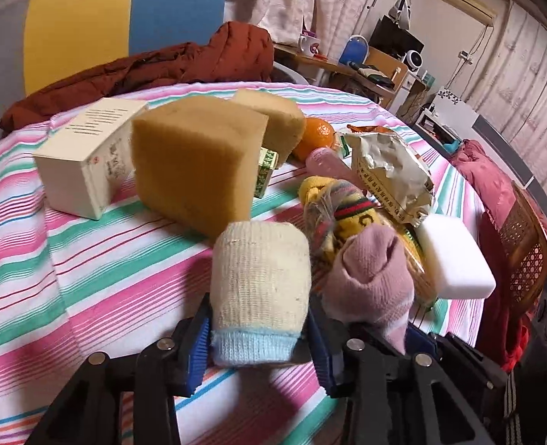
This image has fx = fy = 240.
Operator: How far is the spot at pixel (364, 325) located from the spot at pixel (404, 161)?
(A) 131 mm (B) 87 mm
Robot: A
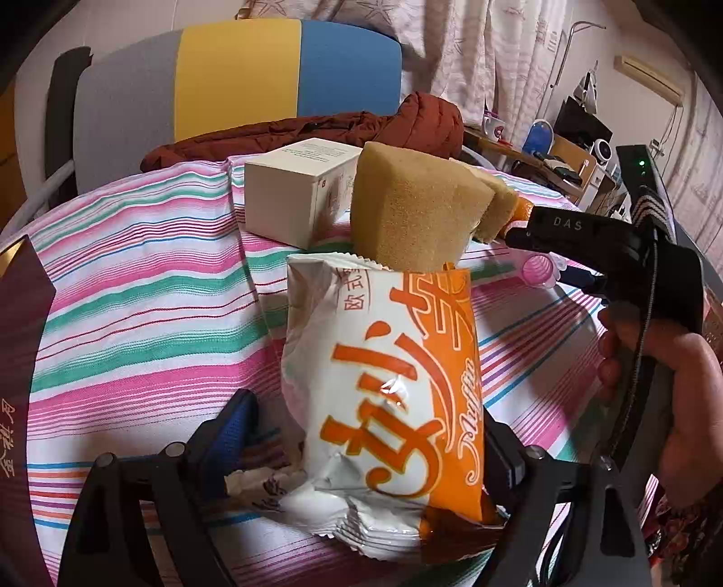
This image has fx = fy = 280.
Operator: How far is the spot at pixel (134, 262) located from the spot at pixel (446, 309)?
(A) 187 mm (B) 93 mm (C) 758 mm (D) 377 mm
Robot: A
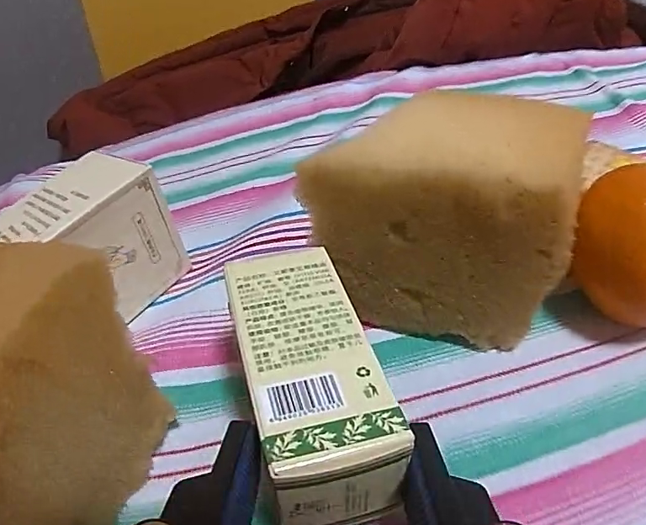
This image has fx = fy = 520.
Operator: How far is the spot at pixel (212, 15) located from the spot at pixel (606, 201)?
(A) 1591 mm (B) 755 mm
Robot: B
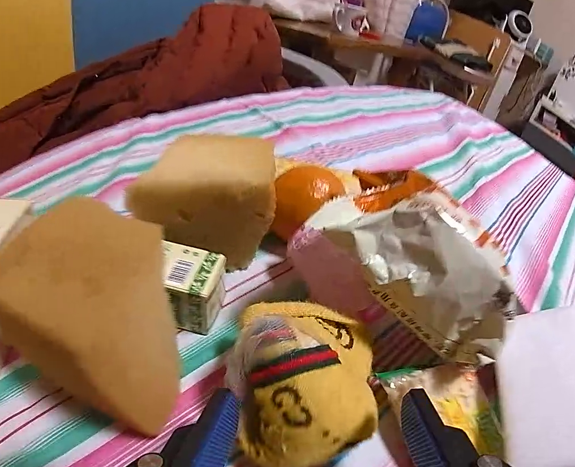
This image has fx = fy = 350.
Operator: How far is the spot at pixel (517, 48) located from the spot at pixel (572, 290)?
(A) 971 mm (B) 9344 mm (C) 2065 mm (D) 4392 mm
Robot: C
